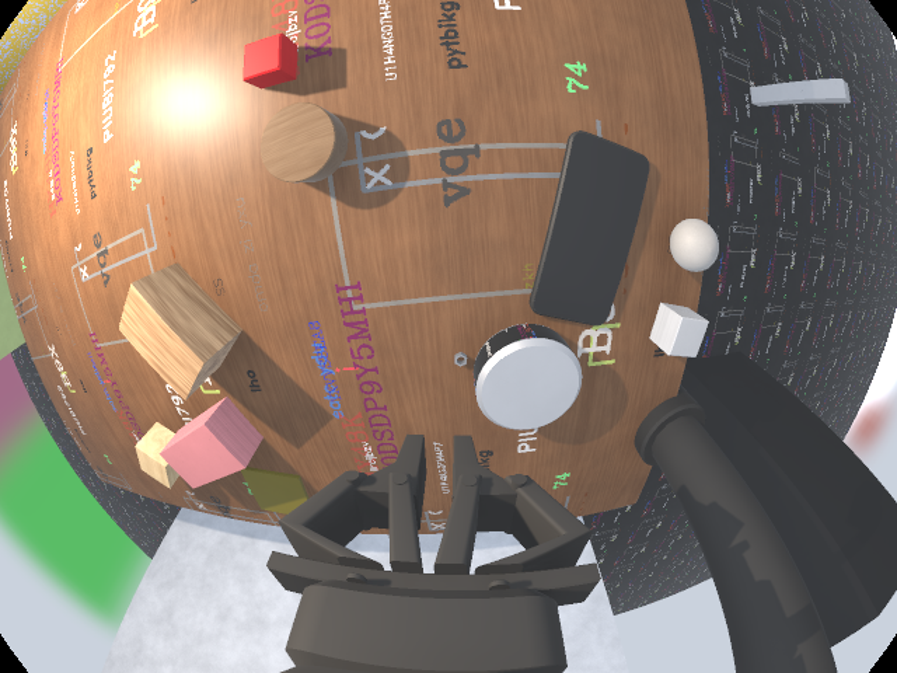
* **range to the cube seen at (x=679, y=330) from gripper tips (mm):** 222
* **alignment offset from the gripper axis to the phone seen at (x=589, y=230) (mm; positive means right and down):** [102, -75]
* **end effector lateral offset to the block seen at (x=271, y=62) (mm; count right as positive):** -116
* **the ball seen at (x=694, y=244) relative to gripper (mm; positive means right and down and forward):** [182, -76, 115]
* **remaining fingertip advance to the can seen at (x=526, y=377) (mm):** 117
